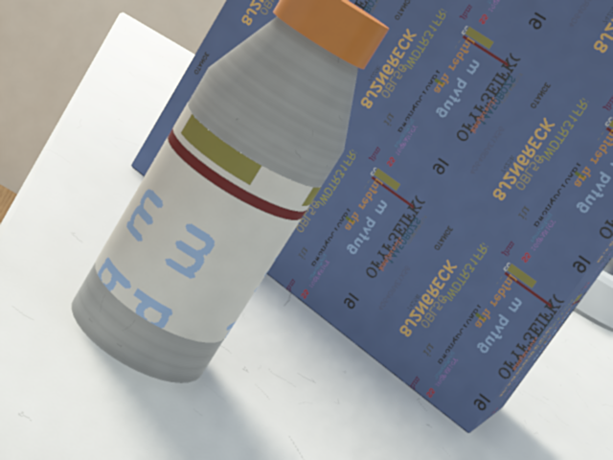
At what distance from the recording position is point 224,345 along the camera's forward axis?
34.0 centimetres

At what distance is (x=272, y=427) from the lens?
12.05 inches

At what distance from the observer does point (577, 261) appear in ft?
1.250

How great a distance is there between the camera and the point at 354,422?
345 mm

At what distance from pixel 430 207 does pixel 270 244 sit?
131 millimetres

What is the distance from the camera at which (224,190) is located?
274mm

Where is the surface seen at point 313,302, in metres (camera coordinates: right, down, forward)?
(0.003, 0.030, 0.424)

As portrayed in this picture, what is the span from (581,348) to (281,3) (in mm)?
454

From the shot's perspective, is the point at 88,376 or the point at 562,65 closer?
the point at 88,376

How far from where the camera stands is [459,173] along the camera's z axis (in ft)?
1.308

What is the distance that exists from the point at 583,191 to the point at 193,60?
0.176 meters

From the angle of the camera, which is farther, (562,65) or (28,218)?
(562,65)

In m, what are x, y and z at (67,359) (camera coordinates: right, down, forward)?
(-0.064, 0.035, 0.273)

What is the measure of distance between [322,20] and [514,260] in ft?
0.516

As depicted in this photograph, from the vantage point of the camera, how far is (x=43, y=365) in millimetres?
263

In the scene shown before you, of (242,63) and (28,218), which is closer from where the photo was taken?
(242,63)

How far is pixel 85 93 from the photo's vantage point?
52.8 centimetres

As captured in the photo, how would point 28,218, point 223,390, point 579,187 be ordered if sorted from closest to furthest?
point 223,390 < point 28,218 < point 579,187

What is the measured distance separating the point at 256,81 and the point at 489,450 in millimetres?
196

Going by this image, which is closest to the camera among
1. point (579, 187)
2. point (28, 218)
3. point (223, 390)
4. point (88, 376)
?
point (88, 376)

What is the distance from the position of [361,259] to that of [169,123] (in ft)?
0.354

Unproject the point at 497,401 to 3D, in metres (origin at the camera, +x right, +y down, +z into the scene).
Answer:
(0.077, 0.069, 0.411)

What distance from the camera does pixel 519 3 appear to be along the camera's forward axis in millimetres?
389
